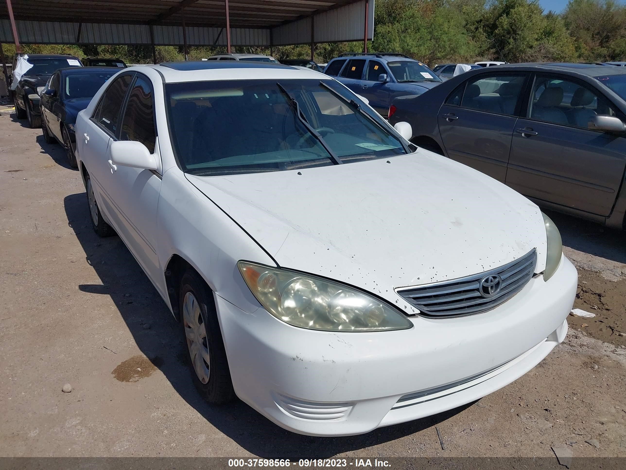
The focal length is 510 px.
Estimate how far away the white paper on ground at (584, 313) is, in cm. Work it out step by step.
Endpoints: (570, 311), (595, 315)
Real size ≈ 18.3 cm
Apparent size = sqrt((595 - 570)^2 + (315 - 311)^2) = 25 px
Depth = focal length * real size / apparent size = 510 * 18.3 / 25 = 373.3 cm
